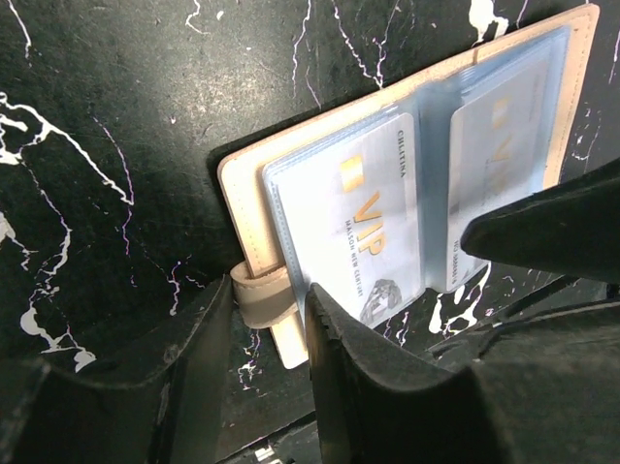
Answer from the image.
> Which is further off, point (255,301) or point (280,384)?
Point (280,384).
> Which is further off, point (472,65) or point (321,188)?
Point (472,65).
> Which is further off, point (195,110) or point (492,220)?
Point (492,220).
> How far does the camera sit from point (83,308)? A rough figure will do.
It's 123 mm away.
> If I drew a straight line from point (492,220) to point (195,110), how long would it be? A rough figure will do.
Somewhere around 97 mm.
